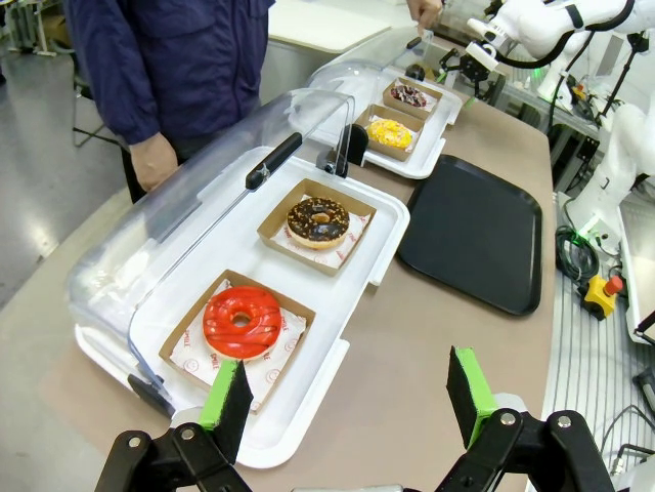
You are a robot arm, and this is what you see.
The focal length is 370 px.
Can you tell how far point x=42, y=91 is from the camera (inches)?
Estimated at 89.8 in.
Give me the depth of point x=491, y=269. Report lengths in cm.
I'd say 57.7 cm.
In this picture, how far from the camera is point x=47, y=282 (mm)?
Around 1326 mm.
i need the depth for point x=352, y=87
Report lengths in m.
Looks like 0.619 m.
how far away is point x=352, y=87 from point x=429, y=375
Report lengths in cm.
That's roughly 49.1 cm.
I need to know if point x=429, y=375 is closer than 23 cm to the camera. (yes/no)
no
